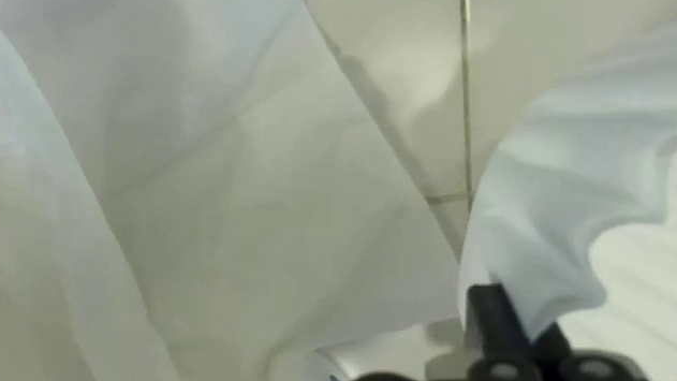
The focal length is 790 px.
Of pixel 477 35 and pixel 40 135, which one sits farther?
pixel 477 35

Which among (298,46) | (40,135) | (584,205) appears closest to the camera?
(584,205)

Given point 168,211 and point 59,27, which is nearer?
point 59,27

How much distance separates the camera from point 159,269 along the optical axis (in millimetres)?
240

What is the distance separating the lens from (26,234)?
22.1 cm

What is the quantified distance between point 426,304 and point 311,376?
4.4 centimetres

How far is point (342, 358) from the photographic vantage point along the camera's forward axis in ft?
0.851

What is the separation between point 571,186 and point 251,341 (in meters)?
0.130

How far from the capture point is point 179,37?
0.219 metres

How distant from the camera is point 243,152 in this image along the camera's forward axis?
234 millimetres

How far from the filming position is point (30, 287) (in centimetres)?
22.8

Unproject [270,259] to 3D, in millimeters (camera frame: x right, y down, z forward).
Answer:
(-21, 21, 244)

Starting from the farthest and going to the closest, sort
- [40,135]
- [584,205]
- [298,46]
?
[298,46] → [40,135] → [584,205]

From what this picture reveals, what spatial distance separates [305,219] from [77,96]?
0.073 meters

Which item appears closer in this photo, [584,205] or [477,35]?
[584,205]

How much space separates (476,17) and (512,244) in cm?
9.1

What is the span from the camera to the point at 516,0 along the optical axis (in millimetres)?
230

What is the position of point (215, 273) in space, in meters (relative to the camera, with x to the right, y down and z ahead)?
(-0.038, 0.026, 0.243)

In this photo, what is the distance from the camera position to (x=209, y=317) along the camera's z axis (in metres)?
0.245

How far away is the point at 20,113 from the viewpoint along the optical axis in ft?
0.649

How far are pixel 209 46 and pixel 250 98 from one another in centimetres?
1.8

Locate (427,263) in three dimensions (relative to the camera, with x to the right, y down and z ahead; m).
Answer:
(0.029, 0.024, 0.252)

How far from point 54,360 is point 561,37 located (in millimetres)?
180
